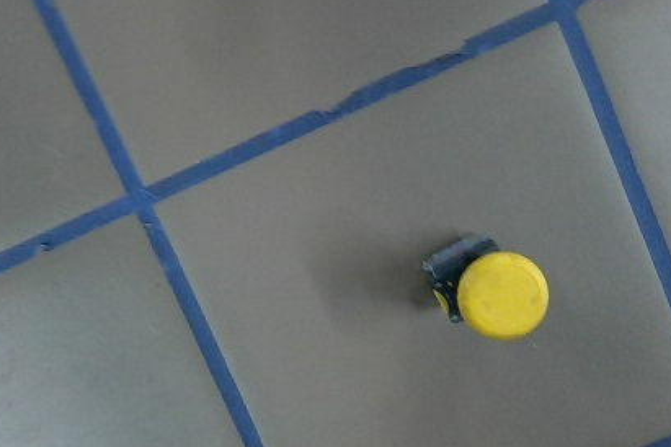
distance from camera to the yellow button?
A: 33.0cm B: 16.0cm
A

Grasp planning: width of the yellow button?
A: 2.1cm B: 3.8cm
B

